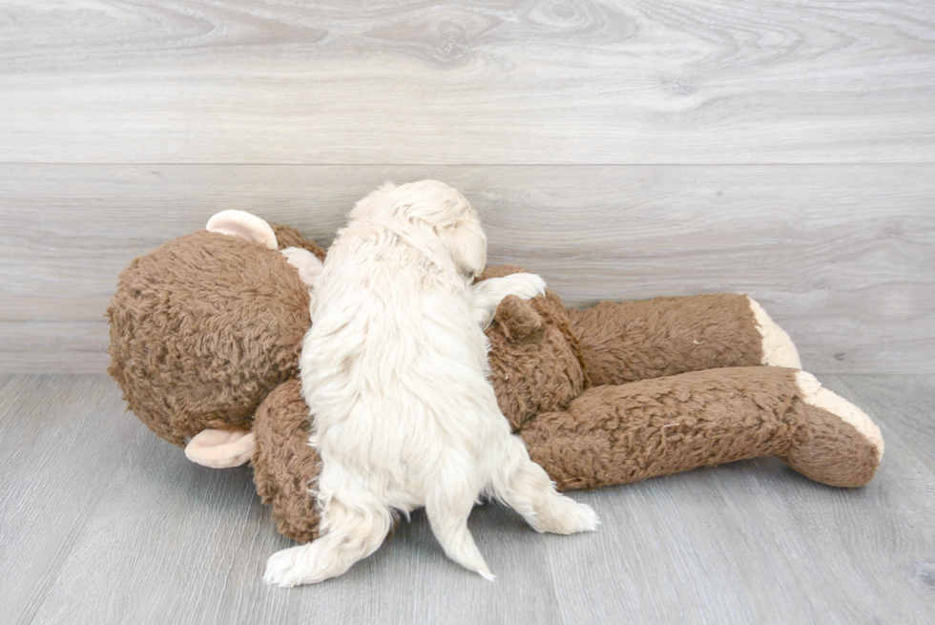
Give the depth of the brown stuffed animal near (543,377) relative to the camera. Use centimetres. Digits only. 77.0
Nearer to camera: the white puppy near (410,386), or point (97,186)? white puppy near (410,386)
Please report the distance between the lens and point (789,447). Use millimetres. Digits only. 769
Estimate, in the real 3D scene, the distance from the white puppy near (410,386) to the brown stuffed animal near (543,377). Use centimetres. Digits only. 14.7
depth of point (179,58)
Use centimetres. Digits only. 80.4
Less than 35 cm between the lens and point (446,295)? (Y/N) N
